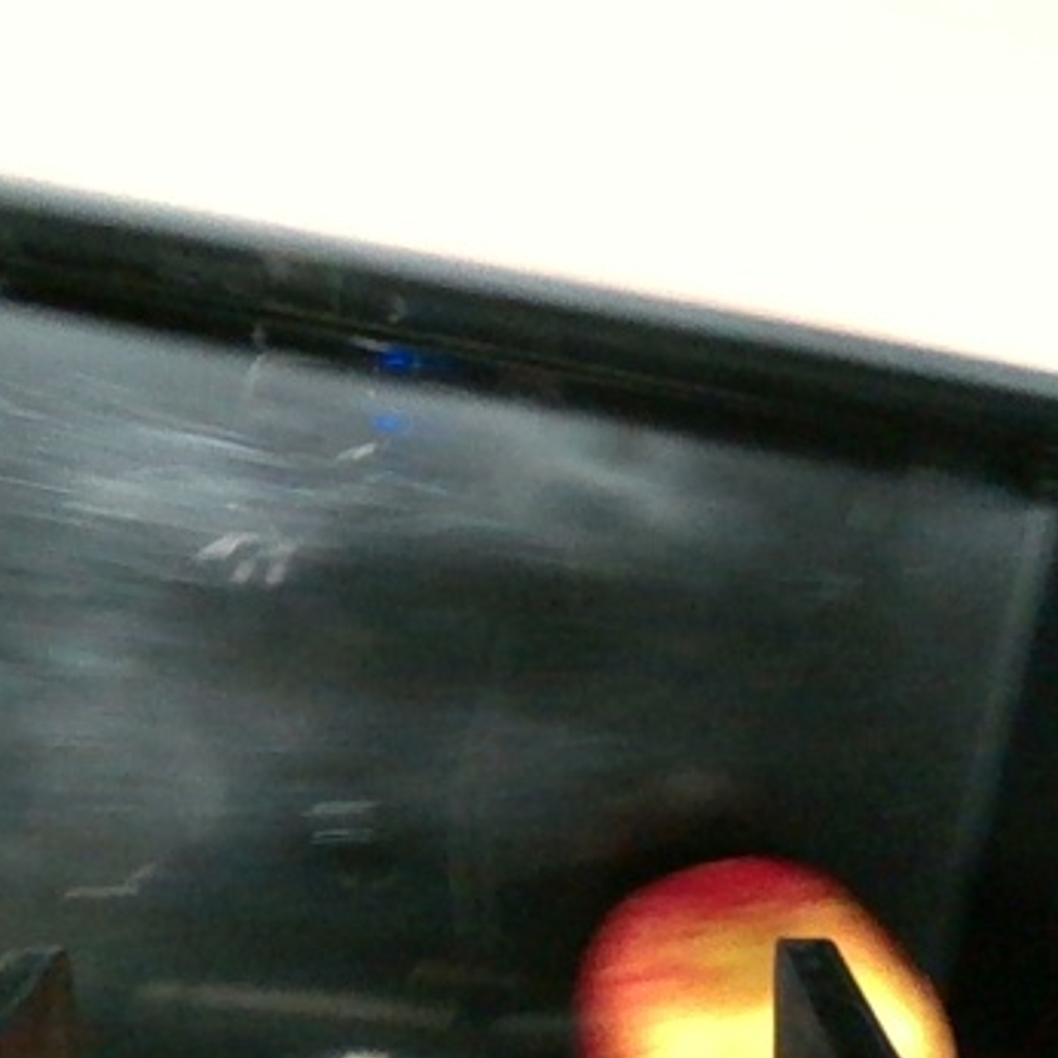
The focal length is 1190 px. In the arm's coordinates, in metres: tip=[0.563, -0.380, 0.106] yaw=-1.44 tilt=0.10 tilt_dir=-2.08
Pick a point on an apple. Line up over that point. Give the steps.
Apple: pixel (674, 983)
Where the gripper would land: (423, 720)
Error right in the image ≈ 0.048 m
Error up in the image ≈ -0.043 m
Image right, in the arm's axes = (cos(yaw), sin(yaw)) = (cos(-1.44), sin(-1.44)) = (0.130, -0.991)
Image up, in the arm's axes = (-sin(yaw), cos(yaw)) = (0.991, 0.130)
Move = error right * image right + error up * image up = 0.048 * (0.130, -0.991) + (-0.043) * (0.991, 0.130) = (-0.036, -0.053) m
Goal = tip + move = (0.563, -0.380) + (-0.036, -0.053) = (0.527, -0.433) m
Length of the move = sqrt((-0.036)^2 + (-0.053)^2) = 0.064 m
Already lined up (within 0.02 m)? 0.064 >= 0.02, so no
